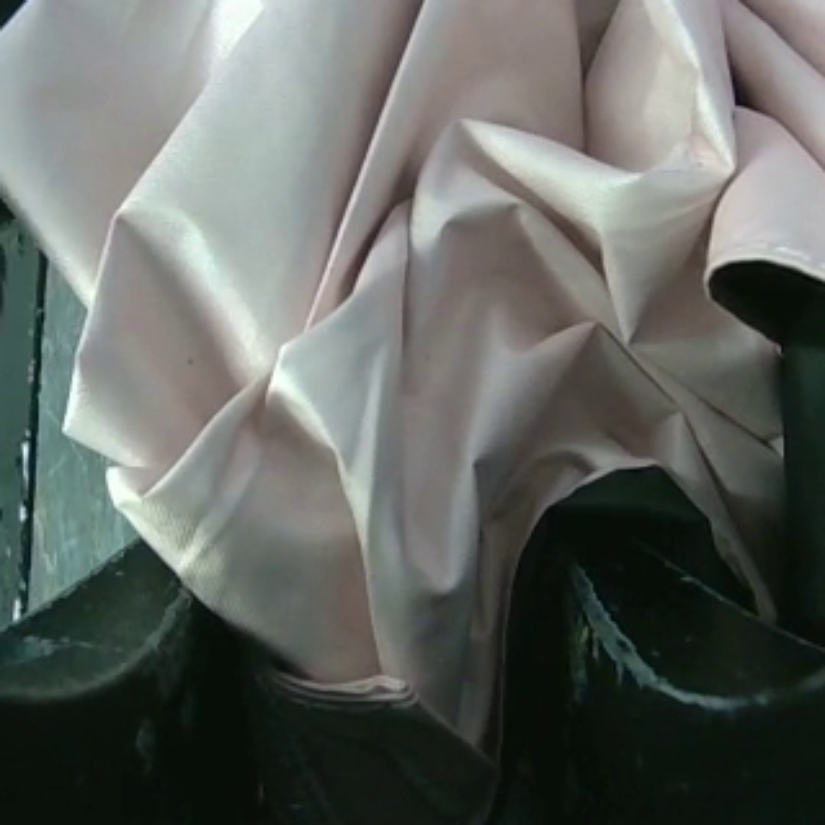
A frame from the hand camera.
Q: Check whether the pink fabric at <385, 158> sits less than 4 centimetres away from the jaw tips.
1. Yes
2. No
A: 2
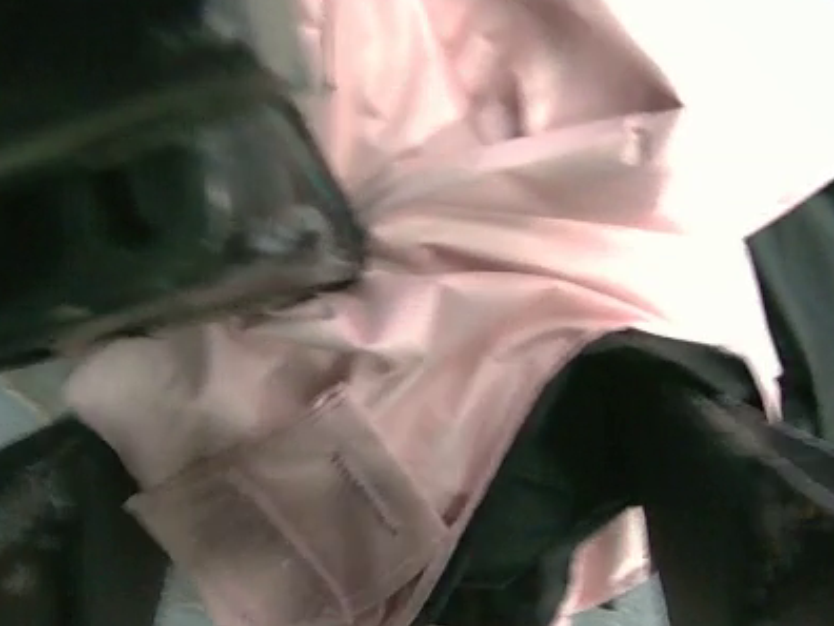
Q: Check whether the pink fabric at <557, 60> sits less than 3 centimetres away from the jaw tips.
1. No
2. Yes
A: 1
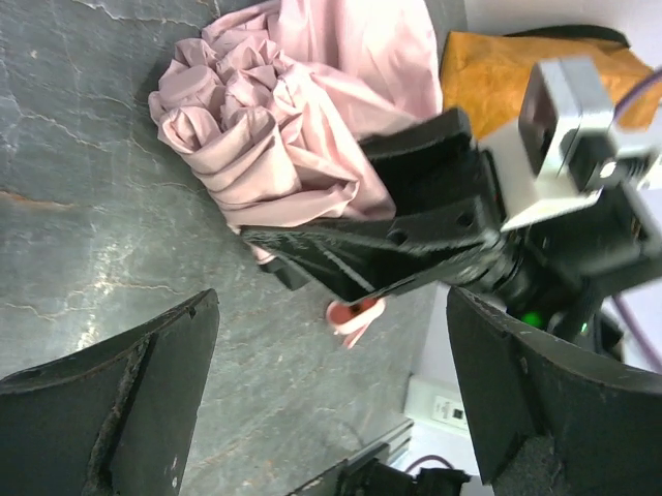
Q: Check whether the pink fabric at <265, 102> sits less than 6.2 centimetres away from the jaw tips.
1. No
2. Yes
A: 1
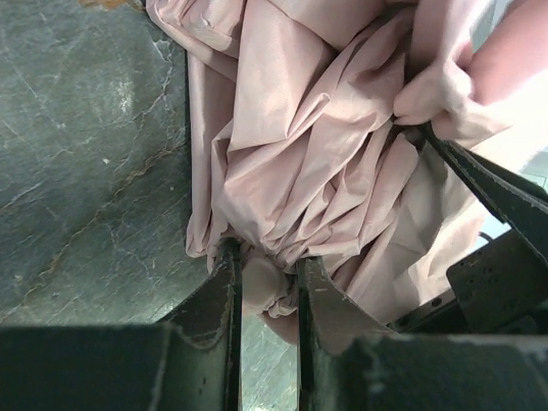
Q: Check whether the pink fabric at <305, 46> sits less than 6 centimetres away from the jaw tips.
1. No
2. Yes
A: 1
